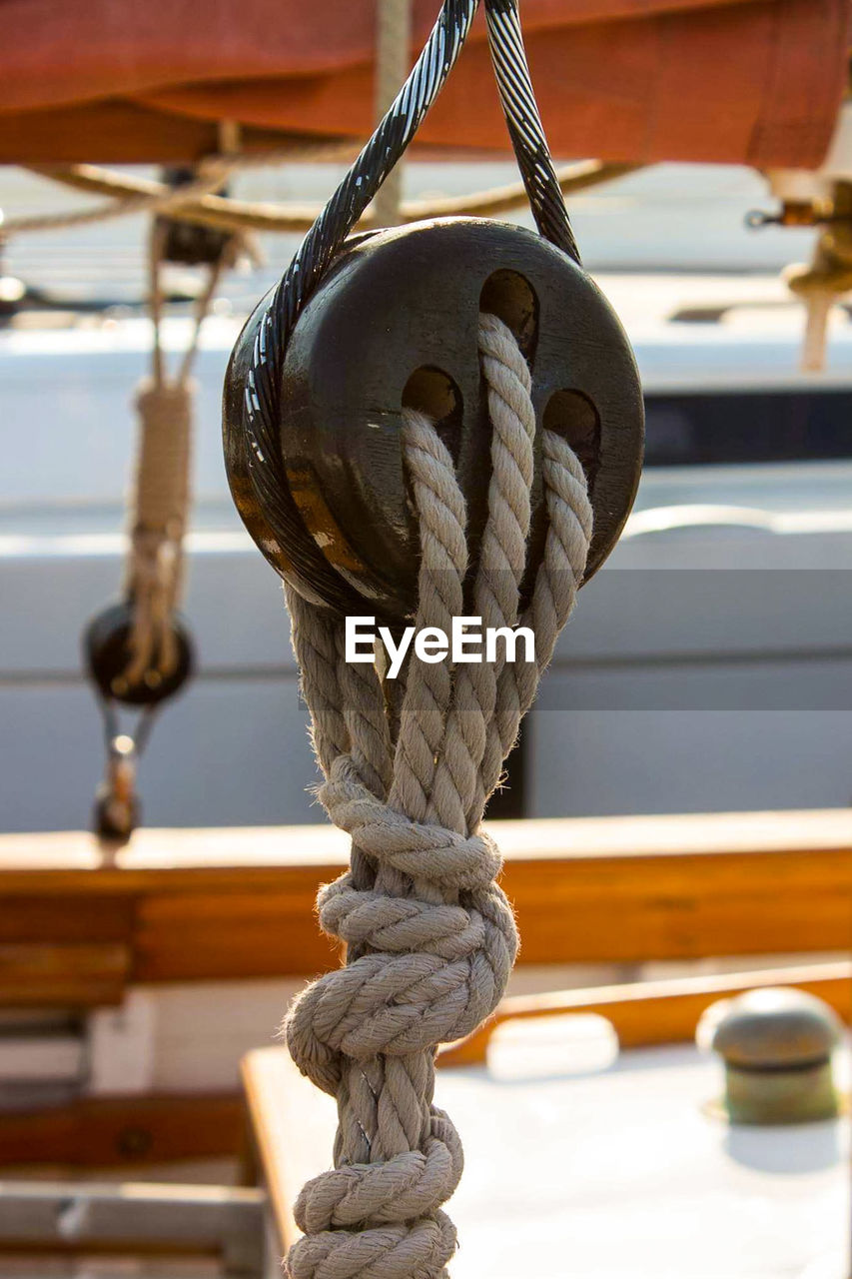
**Camera distance of the wooden pulley block @ (435, 373)? Roughly is fine.**
727 millimetres or so.

**From this photo, how wide is the wooden pulley block @ (435, 373)? Roughly is fine.**
It measures about 140 millimetres.

